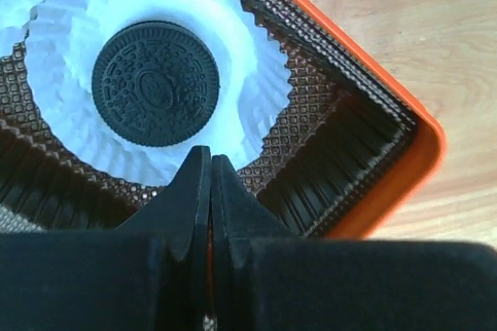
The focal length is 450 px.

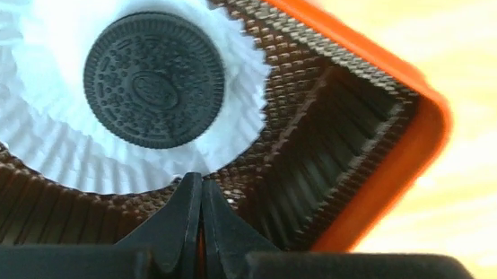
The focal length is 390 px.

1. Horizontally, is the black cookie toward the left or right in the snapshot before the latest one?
Left
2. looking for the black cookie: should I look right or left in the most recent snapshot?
Left
